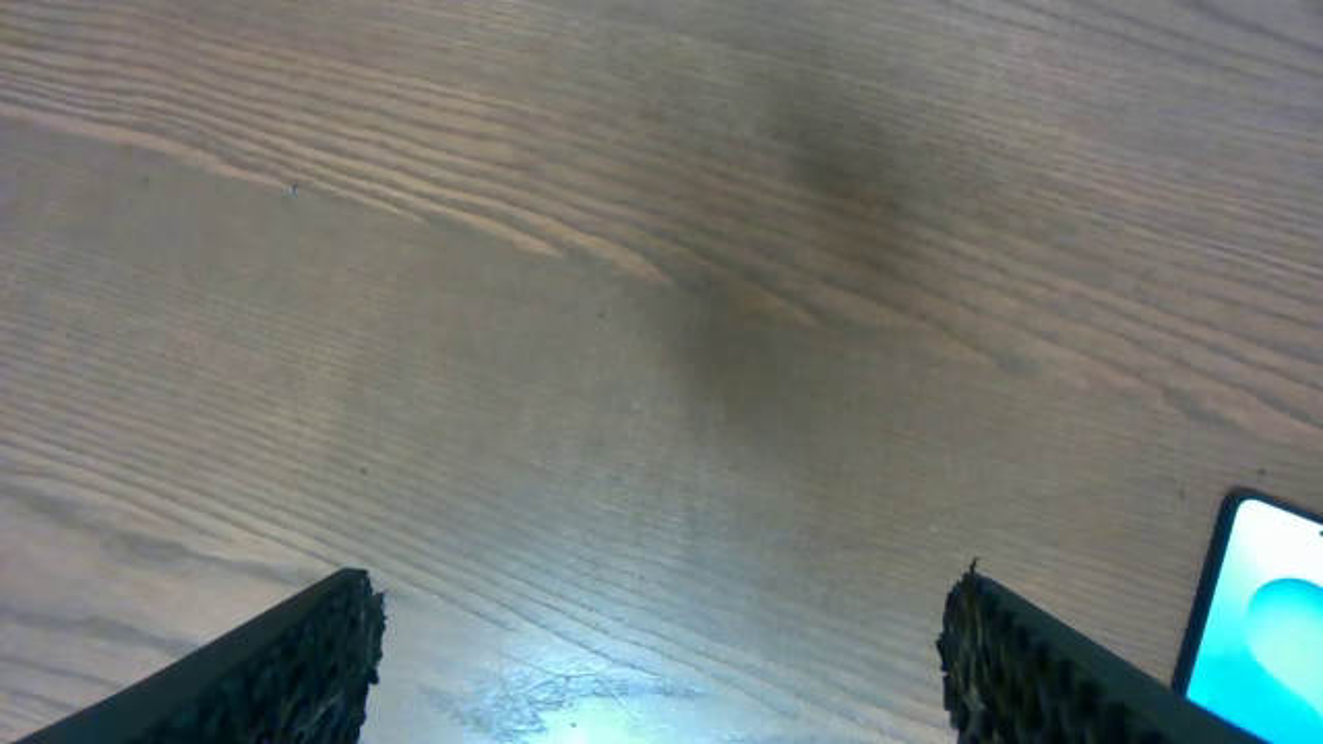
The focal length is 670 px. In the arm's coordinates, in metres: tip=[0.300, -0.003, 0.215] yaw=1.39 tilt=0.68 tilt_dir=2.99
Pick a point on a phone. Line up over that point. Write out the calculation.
Phone: at (1251, 649)
Spot straight below the gripper: (674, 550)
Gap right in the image ≈ 0.251 m
Gap up in the image ≈ -0.038 m
Image right, in the arm's axes = (cos(yaw), sin(yaw)) = (cos(1.39), sin(1.39)) = (0.180, 0.984)
Image up, in the arm's axes = (-sin(yaw), cos(yaw)) = (-0.984, 0.180)
Move = gap right × image right + gap up × image up = 0.251 × (0.180, 0.984) + (-0.038) × (-0.984, 0.180) = (0.083, 0.240) m
Target = tip + move = (0.300, -0.003) + (0.083, 0.240) = (0.383, 0.237) m
Distance to move = √(0.083² + 0.240²) = 0.254 m
Lined up before the move (within 0.02 m)? 0.254 ≥ 0.02, so no
